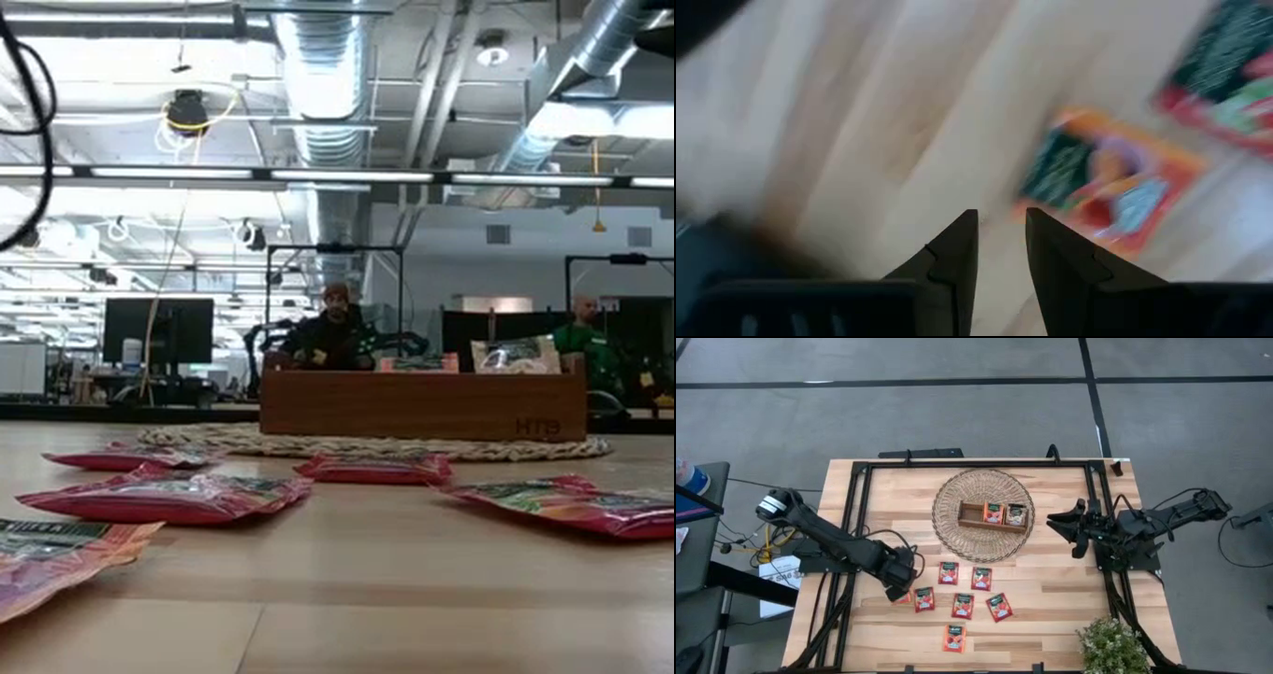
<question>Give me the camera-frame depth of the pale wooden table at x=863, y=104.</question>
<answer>The depth is 15.5 centimeters.</answer>
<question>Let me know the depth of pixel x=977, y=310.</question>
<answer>Close to 20.2 centimeters.</answer>
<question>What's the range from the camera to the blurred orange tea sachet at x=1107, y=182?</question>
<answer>About 16.1 centimeters.</answer>
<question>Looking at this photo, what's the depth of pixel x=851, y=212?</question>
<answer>Pixel x=851, y=212 sits about 18.1 centimeters away.</answer>
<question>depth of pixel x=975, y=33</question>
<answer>That's 13.8 centimeters.</answer>
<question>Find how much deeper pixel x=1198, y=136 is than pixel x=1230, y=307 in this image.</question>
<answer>Around 11.2 centimeters, I think.</answer>
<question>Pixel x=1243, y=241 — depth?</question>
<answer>Close to 16.8 centimeters.</answer>
